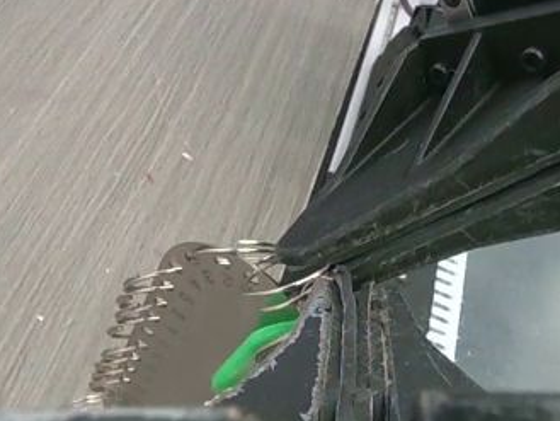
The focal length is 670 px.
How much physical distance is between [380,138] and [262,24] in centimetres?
46.5

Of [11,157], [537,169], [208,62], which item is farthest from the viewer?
[208,62]

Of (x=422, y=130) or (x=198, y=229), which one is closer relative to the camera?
(x=422, y=130)

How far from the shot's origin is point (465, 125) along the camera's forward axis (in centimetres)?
16.0

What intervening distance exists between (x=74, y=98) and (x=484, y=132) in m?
0.415

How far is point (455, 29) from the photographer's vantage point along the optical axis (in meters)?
0.177

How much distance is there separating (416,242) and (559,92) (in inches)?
1.76

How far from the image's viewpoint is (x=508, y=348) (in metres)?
0.487

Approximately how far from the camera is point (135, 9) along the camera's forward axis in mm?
581

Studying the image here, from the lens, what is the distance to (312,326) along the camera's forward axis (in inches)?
4.33

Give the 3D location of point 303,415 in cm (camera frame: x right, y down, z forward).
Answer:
(0.3, 2.3, 7.5)

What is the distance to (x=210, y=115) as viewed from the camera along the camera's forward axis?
0.538m

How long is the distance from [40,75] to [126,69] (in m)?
0.063

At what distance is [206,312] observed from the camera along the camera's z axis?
176 millimetres

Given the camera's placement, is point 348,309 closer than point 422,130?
Yes

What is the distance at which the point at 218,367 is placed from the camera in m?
0.179

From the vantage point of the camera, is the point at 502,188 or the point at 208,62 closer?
the point at 502,188

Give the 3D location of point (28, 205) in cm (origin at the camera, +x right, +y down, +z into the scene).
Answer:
(-16.0, -0.3, 45.6)

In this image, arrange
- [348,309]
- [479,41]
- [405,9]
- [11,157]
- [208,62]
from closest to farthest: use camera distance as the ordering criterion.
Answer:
[348,309] < [479,41] < [11,157] < [208,62] < [405,9]

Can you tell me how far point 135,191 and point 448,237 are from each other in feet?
1.191

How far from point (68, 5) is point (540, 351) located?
1.517 ft

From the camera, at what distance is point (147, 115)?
20.53 inches

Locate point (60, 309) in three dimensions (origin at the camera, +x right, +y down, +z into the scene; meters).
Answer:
(-0.130, 0.059, 0.422)
